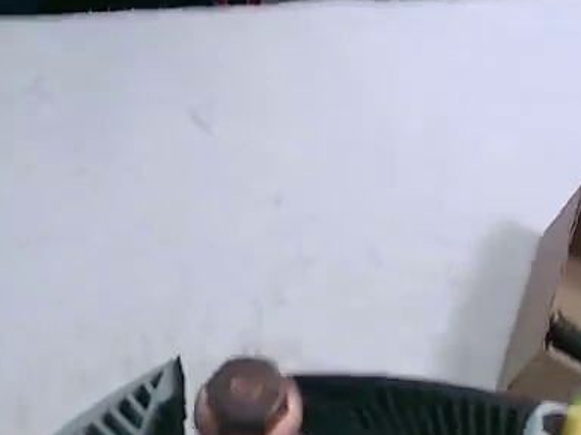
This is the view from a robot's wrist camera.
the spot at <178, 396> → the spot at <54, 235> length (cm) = 23.9
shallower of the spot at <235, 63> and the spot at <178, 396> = spot at <178, 396>
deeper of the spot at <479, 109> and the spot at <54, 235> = spot at <479, 109>
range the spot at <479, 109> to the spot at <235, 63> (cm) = 15.9
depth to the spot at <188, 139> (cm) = 39.1
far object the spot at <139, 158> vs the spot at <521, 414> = spot at <139, 158>
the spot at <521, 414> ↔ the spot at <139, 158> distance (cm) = 28.6
